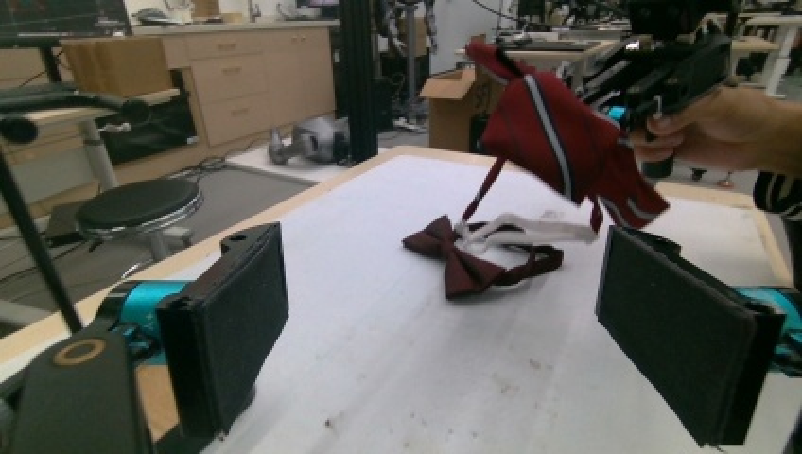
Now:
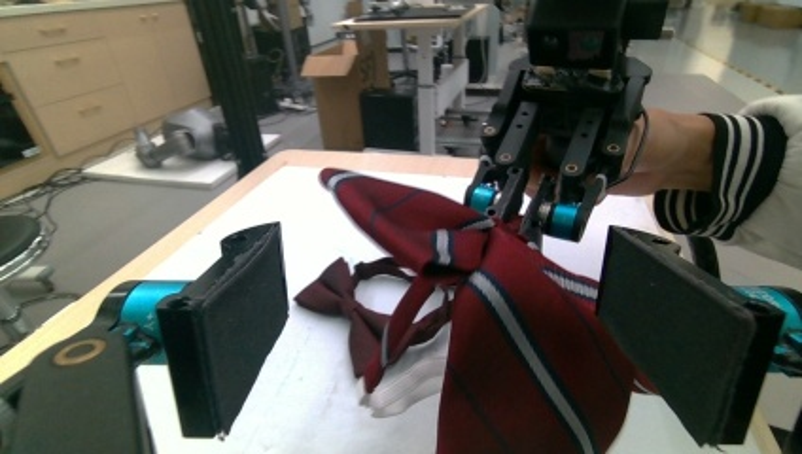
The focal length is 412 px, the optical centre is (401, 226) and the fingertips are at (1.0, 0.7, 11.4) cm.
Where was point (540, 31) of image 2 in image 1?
[637, 4]
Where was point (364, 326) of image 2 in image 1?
[459, 262]
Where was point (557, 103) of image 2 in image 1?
[646, 61]
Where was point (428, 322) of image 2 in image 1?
[513, 271]
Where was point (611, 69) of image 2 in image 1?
[694, 35]
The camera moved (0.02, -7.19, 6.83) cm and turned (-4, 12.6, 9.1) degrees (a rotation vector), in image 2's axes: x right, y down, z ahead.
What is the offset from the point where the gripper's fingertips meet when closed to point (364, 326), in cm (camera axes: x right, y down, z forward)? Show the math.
Same point in image 1: (459, 262)
Lens distortion: small
Without the rotation = (459, 262) rotated by (4, -12.6, -9.1) degrees = (371, 231)
Parallax in y = 231 - 326 = -95 px
Pixels from centre = 231 - 226 = 5 px
Depth = (focal length · move down - pixels from centre · move ahead) / parallax = (412 · (-7.19) - 5 · 6.83) / (-95) = (-2962.28 - 34.15) / (-95) = -2996.43 / (-95) = 31.5 cm
Right of the camera = (x - centre x) · depth / focal length = (364 - 401) · 31.5 / 412 = -2.8 cm
Down from the camera = (y - centre y) · depth / focal length = (326 - 226) · 31.5 / 412 = 7.6 cm
From the fingertips = (right, down, depth) - fingertips = (-2.8, 7.6, 31.5) - (1.0, 0.7, 11.4) = (-3.8, 6.9, 20.1) cm
Between the fingers? no
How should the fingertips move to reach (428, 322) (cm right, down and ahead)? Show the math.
Same point in image 1: (513, 271)
Lens distortion: small
Without the rotation = (513, 271) rotated by (4, -12.6, -9.1) degrees = (423, 230)
Parallax in y = 230 - 322 = -92 px
Pixels from centre = 230 - 226 = 4 px
Depth = (focal length · move down - pixels from centre · move ahead) / parallax = (412 · (-7.19) - 4 · 6.83) / (-92) = (-2962.28 - 27.32) / (-92) = -2989.6 / (-92) = 32.5 cm
Right of the camera = (x - centre x) · depth / focal length = (428 - 401) · 32.5 / 412 = 2.1 cm
Down from the camera = (y - centre y) · depth / focal length = (322 - 226) · 32.5 / 412 = 7.6 cm
From the fingertips = (right, down, depth) - fingertips = (2.1, 7.6, 32.5) - (1.0, 0.7, 11.4) = (1.1, 6.9, 21.1) cm
Between the fingers? no
